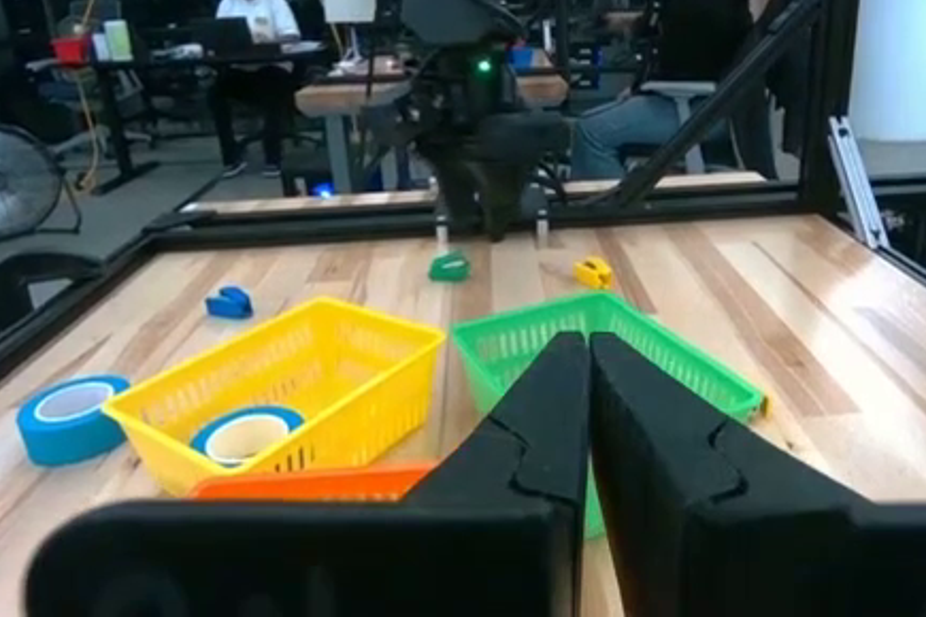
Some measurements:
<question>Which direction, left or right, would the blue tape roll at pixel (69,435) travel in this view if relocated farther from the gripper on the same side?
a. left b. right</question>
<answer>a</answer>
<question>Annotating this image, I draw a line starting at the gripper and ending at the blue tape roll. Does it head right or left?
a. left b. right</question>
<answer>a</answer>
